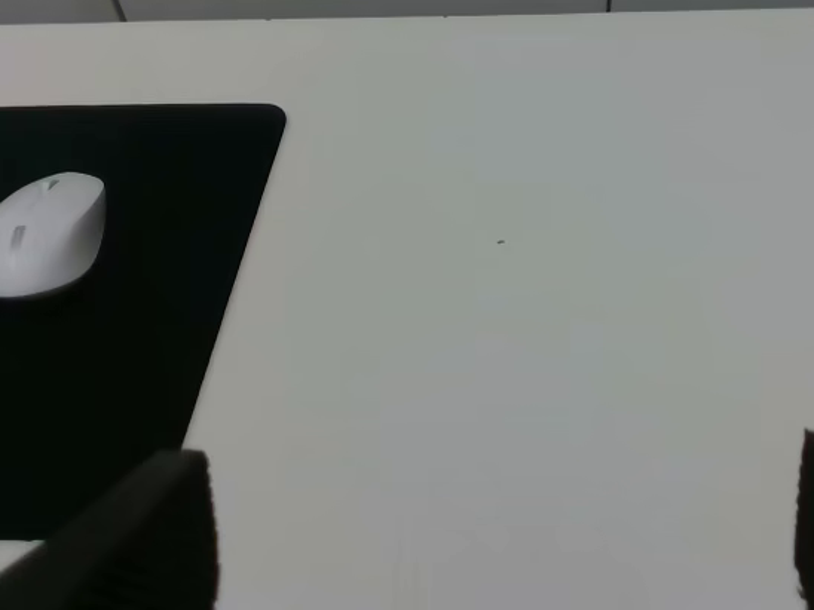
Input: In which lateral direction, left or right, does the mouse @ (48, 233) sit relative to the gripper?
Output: left
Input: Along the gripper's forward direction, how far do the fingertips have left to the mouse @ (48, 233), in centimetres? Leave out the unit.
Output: 37
